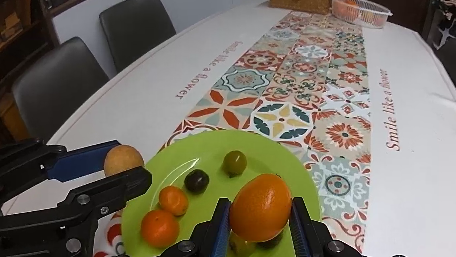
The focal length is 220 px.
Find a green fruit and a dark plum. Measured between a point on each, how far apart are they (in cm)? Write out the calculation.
Green fruit: pixel (235, 163), depth ~ 25.5 cm
Dark plum: pixel (197, 180), depth ~ 23.9 cm
Offset in the image plane ~ 4.5 cm
Depth offset = 25.5 - 23.9 = 1.6 cm
Straight-line distance = sqrt(offset in the image plane**2 + depth offset**2) = sqrt(4.5**2 + 1.6**2) = 4.8 cm
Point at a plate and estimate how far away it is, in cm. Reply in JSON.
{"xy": [170, 162], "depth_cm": 26.7}
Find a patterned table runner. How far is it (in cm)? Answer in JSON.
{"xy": [304, 75], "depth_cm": 43.2}
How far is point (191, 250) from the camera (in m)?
0.08
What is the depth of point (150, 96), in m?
0.40
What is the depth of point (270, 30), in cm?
62.4
